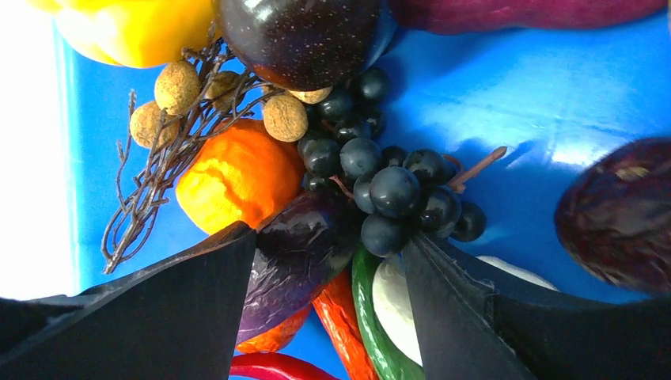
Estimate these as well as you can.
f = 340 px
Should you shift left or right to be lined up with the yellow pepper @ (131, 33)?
left
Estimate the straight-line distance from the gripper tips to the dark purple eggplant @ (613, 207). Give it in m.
0.099 m
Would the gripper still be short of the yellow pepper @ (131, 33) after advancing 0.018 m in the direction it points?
yes
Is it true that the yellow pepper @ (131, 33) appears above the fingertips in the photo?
yes
